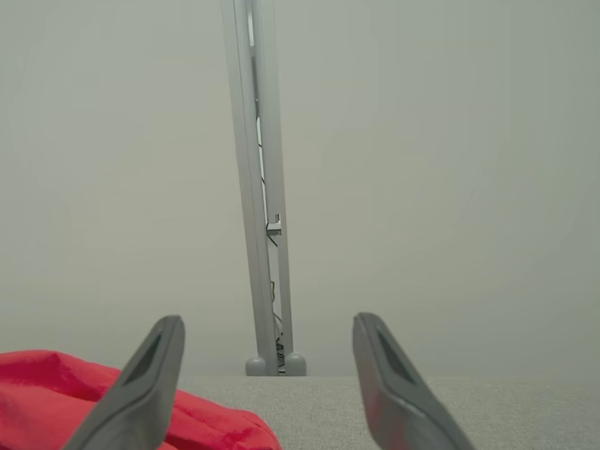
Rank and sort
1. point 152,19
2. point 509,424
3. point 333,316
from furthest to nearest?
1. point 333,316
2. point 152,19
3. point 509,424

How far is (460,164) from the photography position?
2.183 feet

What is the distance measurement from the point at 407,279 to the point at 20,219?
671mm

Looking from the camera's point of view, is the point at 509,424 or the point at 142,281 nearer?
the point at 509,424

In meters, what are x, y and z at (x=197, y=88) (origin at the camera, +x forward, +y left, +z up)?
(0.646, 0.156, 0.208)

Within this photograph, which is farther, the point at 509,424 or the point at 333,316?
the point at 333,316

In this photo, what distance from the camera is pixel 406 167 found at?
670 millimetres

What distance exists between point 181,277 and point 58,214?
0.237 metres

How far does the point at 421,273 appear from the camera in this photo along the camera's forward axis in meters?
0.707

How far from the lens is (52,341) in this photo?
0.740m

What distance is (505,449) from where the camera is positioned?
341 mm

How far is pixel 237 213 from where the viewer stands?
2.261ft

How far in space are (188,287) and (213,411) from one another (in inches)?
17.45

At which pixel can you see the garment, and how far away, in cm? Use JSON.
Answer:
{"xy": [0, 408], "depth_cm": 23.0}

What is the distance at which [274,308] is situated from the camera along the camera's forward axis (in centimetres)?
74.0

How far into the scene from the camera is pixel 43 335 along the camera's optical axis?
2.431ft

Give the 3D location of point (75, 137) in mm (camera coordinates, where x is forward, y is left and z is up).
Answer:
(662, 364, 143)

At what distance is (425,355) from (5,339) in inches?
30.82
